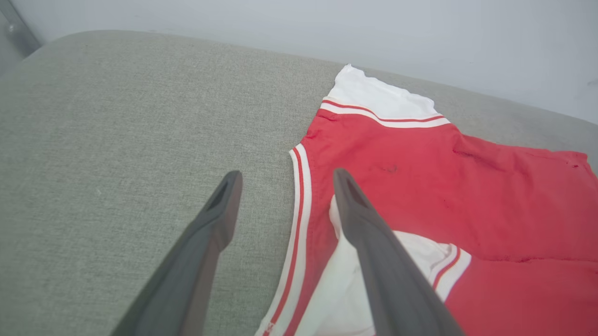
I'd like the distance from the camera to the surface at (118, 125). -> Estimated at 0.221 metres.
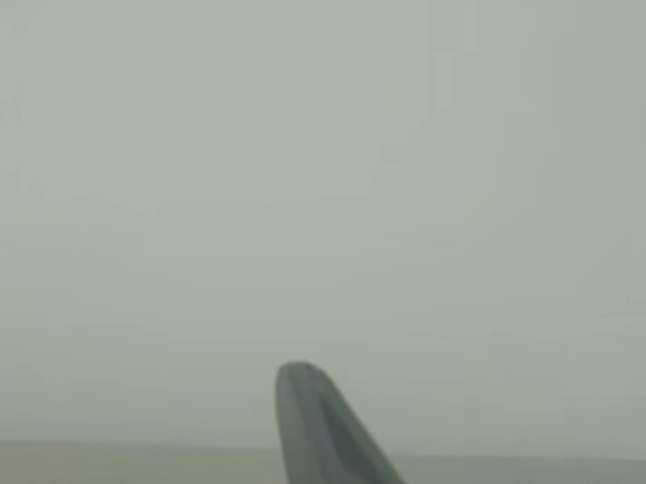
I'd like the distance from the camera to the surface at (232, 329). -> Estimated at 0.629 metres.
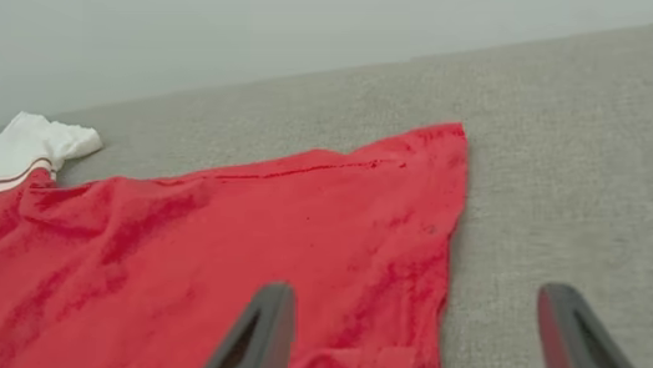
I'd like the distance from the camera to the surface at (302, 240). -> Estimated at 0.274 metres.
